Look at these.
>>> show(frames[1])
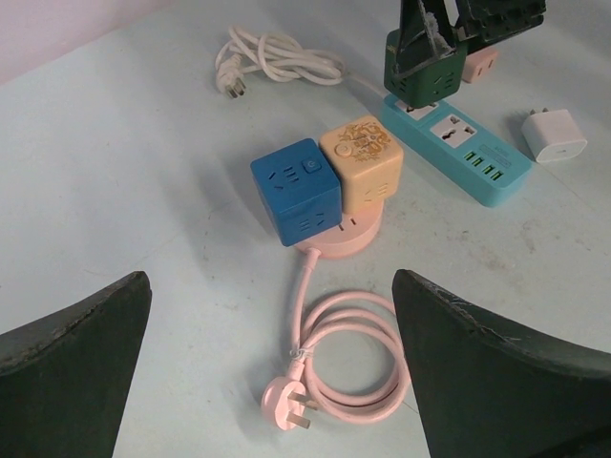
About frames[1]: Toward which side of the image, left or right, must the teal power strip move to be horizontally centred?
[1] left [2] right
[1] left
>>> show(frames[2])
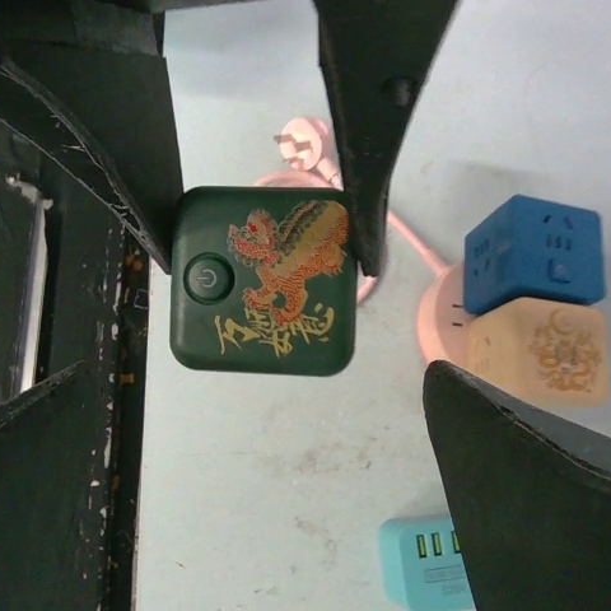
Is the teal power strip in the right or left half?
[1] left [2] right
[2] right
